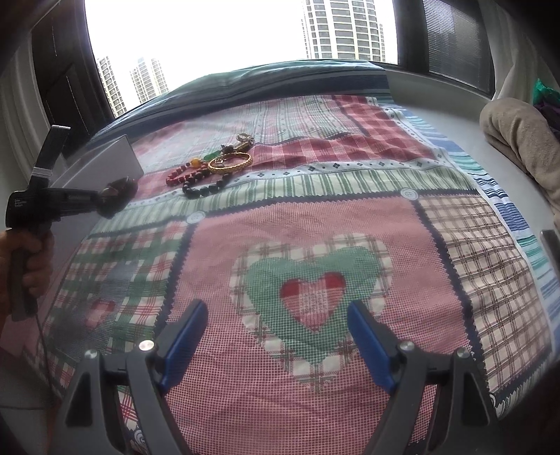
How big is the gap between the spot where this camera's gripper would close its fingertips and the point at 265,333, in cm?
2.9

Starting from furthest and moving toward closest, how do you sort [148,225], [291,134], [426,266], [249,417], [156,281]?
[291,134]
[148,225]
[156,281]
[426,266]
[249,417]

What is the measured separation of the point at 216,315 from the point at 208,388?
0.186 feet

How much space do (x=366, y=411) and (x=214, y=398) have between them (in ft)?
0.31

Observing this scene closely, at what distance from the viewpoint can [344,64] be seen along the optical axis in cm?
48.1

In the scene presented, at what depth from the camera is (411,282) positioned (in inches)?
5.63

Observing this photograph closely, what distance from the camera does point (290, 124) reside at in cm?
40.6

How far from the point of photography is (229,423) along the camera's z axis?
0.10 metres

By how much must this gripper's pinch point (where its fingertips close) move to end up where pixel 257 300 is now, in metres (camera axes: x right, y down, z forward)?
(-0.015, 0.008, 0.028)

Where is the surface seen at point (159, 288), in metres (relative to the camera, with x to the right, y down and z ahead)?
(-0.108, 0.044, 0.175)

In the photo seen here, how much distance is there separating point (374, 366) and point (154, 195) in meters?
0.35

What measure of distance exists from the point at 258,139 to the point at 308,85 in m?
0.35

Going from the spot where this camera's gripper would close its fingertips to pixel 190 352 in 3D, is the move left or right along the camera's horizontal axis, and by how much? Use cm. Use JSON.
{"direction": "left", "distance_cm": 3.9}

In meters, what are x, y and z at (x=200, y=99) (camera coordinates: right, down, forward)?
(-0.241, -0.449, 0.545)

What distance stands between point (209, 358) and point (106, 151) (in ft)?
1.29

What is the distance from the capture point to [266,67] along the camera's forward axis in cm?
50.9

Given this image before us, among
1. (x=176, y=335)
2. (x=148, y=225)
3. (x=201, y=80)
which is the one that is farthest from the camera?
(x=201, y=80)

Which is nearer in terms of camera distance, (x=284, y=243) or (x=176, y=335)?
(x=176, y=335)

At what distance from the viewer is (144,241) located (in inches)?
8.98

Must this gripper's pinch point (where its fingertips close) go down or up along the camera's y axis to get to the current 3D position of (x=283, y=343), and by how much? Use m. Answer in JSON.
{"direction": "down", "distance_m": 0.031}

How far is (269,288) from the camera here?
16.1cm

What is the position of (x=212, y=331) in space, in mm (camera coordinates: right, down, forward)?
(-46, 66, 144)

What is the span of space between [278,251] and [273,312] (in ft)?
0.18

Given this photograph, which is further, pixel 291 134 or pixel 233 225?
pixel 291 134

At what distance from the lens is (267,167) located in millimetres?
282

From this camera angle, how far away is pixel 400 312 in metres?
0.13

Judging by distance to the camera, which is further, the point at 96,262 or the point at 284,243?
the point at 96,262
